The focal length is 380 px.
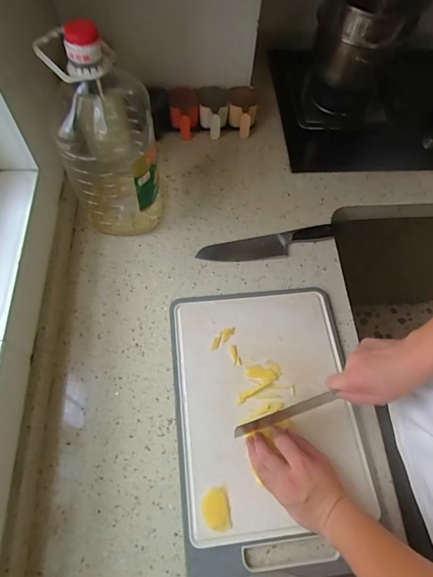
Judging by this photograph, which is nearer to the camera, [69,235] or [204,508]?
[204,508]

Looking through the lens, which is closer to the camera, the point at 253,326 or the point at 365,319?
the point at 253,326

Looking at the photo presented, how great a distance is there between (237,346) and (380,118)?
657mm

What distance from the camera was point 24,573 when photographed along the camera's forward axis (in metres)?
0.480

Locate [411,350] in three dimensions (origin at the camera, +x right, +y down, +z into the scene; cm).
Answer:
(25.3, 8.1, 48.9)

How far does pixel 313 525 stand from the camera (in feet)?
1.657

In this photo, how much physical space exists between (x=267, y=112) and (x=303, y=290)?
19.26 inches

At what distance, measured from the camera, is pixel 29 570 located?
50.0cm

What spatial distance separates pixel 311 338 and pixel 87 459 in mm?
408

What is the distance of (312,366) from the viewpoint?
24.90 inches

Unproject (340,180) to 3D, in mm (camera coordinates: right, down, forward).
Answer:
(272, -237, 828)

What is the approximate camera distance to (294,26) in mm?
1018

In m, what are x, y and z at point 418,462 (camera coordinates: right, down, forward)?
(0.272, 0.235, 0.508)

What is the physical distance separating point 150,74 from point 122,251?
567mm

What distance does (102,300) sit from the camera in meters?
0.679

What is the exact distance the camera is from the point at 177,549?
0.519 meters

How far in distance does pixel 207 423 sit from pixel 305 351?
20.6cm

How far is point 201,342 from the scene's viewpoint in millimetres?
642

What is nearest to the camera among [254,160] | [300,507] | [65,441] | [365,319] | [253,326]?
[300,507]

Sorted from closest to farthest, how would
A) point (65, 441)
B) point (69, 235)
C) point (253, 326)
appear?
point (65, 441)
point (253, 326)
point (69, 235)

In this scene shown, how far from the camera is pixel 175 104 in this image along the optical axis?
0.854m

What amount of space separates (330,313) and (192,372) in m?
0.272
